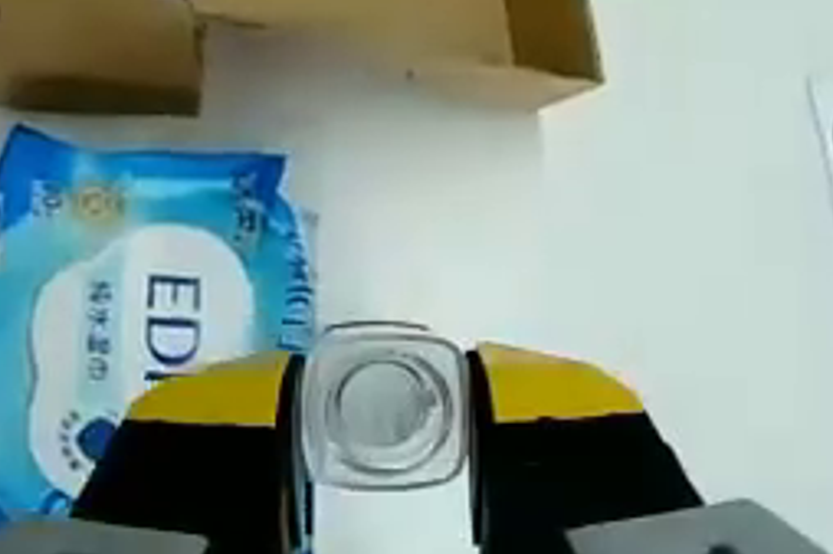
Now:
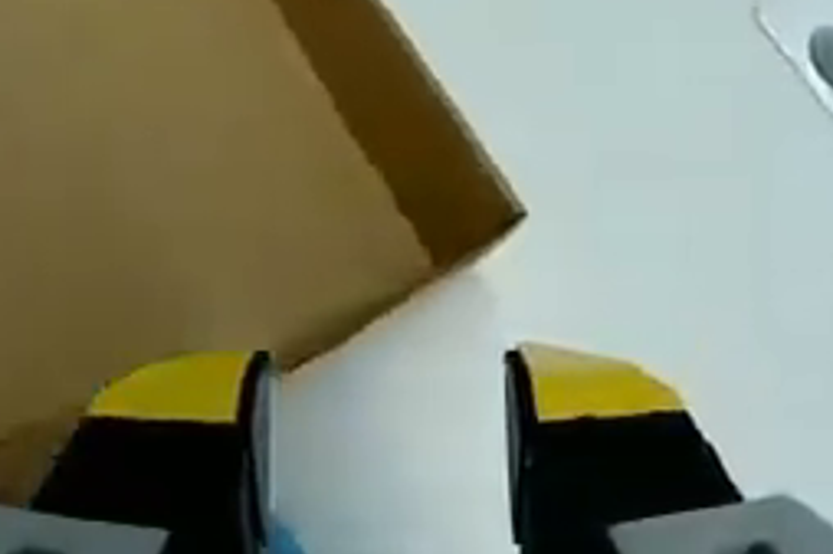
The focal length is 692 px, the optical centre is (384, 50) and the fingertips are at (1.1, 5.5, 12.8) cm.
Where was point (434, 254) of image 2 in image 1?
[519, 60]
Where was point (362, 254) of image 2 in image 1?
[475, 41]
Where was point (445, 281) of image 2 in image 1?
[521, 83]
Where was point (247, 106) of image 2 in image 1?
out of view
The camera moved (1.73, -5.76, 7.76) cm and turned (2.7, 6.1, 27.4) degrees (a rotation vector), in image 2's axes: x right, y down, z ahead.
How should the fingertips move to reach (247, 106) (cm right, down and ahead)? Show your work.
In image 1: out of view, so can't triangulate
Depth ≈ 22.8 cm
Right of the camera = (x − centre x) × depth / focal length = (247 − 384) × 22.8 / 692 = -4.5 cm
Down from the camera = (y − centre y) × depth / focal length = (106 − 50) × 22.8 / 692 = 1.8 cm
From the fingertips = (right, down, depth) − fingertips = (-4.5, 1.8, 22.8) − (1.1, 5.5, 12.8) = (-5.6, -3.7, 10.0) cm
If I closed now, would that point be between the fingertips? no
